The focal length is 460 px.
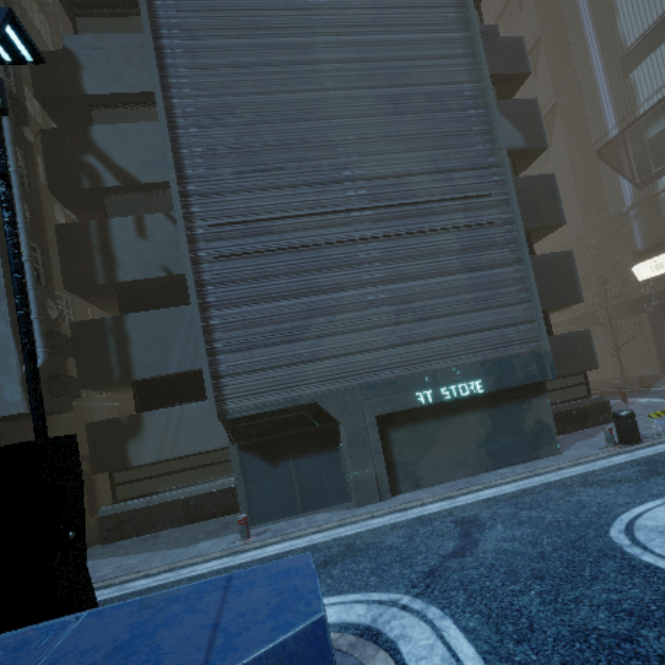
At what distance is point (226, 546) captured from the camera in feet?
34.6

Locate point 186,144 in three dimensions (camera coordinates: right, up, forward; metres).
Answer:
(-3.66, 4.76, 12.52)

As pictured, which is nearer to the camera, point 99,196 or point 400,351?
point 400,351

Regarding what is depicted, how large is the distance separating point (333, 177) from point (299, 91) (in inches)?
99.6

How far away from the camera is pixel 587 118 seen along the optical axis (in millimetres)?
34834

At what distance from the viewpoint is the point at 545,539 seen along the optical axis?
23.1 feet

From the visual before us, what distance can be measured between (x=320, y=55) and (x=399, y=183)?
412cm

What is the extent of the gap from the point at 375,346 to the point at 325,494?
4.19 metres

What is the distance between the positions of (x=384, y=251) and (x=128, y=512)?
34.2 ft

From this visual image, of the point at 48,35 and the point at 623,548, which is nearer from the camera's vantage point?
the point at 623,548

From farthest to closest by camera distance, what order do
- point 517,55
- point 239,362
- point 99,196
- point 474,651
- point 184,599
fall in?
point 517,55
point 99,196
point 239,362
point 474,651
point 184,599

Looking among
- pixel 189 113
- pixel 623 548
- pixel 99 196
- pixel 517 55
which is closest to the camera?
pixel 623 548

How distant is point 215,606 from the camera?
7.73 ft

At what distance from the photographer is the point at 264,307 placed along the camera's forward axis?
39.6ft

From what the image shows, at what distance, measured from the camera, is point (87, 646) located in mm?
2220

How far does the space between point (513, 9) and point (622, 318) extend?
3046 cm

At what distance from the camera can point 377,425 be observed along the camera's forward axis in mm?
12143

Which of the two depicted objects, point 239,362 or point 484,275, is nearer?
point 239,362

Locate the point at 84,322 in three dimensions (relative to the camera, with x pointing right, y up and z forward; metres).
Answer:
(-7.24, 0.24, 14.47)

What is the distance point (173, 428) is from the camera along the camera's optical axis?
14212 mm

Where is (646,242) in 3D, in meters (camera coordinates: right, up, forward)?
(22.03, 6.23, 30.92)

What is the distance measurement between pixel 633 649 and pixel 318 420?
8981mm

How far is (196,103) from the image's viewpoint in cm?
1272
